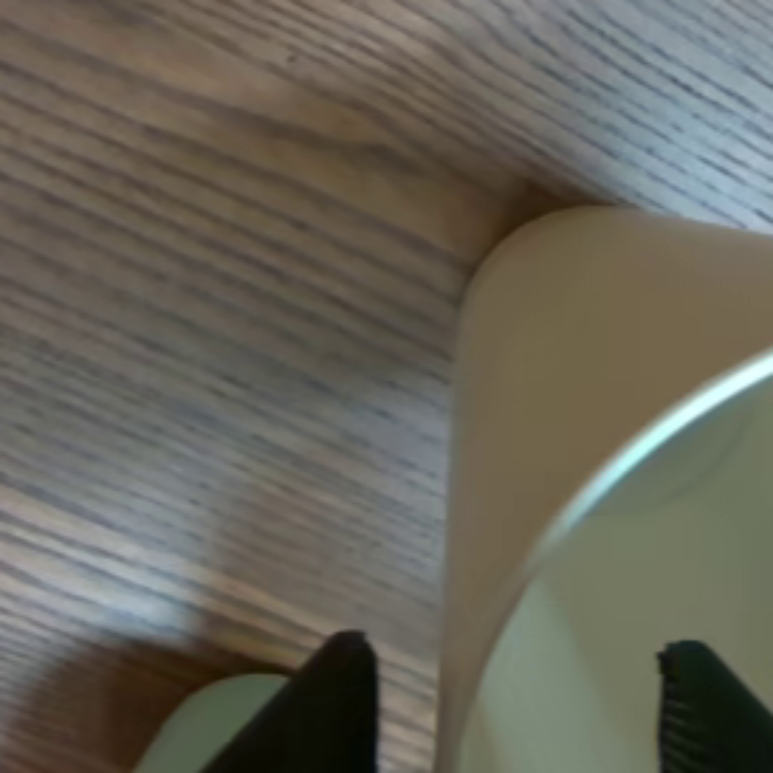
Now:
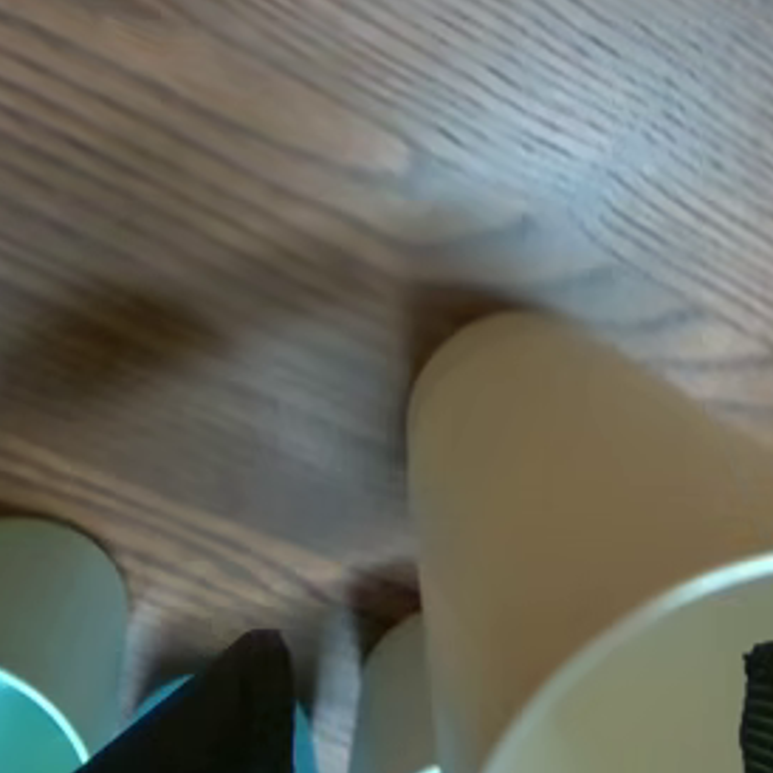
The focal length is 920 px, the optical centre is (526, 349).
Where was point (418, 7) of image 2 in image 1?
[689, 151]
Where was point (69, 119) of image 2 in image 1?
[331, 276]
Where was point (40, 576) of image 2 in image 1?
hidden
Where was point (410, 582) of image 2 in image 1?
hidden
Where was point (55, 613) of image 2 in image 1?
out of view
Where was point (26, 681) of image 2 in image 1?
out of view
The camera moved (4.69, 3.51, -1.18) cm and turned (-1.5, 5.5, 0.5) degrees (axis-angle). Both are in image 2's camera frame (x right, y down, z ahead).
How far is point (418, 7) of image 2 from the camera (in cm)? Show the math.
Match in image 1: (689, 151)
Lens distortion: small
Without the rotation = (689, 151) rotated by (1.5, -5.5, -0.5) degrees = (598, 127)
Parallax in x = 598 - 418 = 180 px
Pixels from centre = 598 - 526 = 72 px
Depth = (focal length × move right - pixels from centre × move ahead) / parallax = (920 × 4.69 - 72 × (-1.18)) / 180 = (4314.8 - (-84.96)) / 180 = 4399.76 / 180 = 24.4 cm
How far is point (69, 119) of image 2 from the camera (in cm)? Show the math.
Match in image 1: (331, 276)
Lens distortion: small
Without the rotation = (331, 276) rotated by (1.5, -5.5, -0.5) degrees = (235, 252)
Parallax in x = 235 - 69 = 166 px
Pixels from centre = 235 - 526 = -291 px
Depth = (focal length × move right - pixels from centre × move ahead) / parallax = (920 × 4.69 - (-291) × (-1.18)) / 166 = (4314.8 - 343.38) / 166 = 3971.42 / 166 = 23.9 cm
